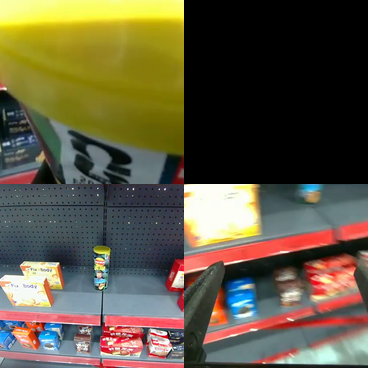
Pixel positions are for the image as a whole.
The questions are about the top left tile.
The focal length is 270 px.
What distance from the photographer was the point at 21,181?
0.72 meters

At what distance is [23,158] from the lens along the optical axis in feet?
2.30

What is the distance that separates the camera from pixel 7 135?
28.46 inches

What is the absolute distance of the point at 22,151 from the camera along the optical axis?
2.226 feet

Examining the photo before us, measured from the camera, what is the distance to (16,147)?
0.66 m
